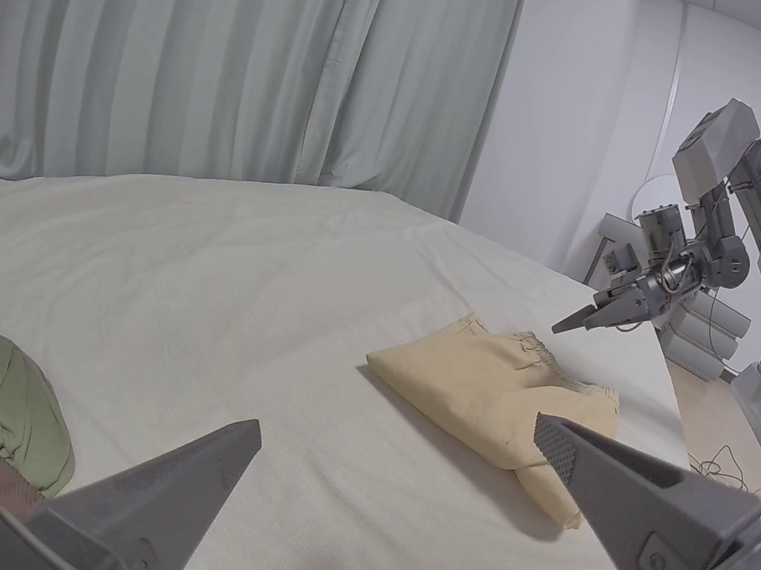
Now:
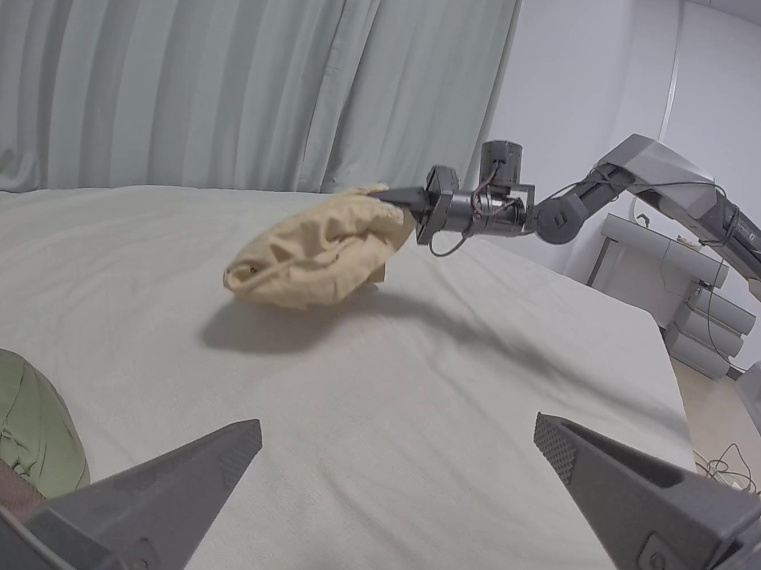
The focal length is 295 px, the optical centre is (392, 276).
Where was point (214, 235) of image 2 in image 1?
[209, 224]
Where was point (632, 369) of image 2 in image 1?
[627, 367]
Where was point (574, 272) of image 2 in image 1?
[570, 271]
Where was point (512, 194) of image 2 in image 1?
moved
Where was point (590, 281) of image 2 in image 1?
[586, 280]
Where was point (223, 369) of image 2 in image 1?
[213, 357]
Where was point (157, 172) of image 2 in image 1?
[154, 160]
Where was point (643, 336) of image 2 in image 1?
[640, 338]
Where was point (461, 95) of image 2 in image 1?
[462, 90]
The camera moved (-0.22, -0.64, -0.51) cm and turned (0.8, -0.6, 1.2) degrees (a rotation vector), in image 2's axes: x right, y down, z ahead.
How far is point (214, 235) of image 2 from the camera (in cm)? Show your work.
Same point in image 1: (209, 224)
Lens distortion: too large to triangulate
Depth: about 56.1 cm
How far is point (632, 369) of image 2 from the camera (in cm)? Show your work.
Same point in image 1: (627, 367)
Lens distortion: too large to triangulate
Depth: about 47.0 cm
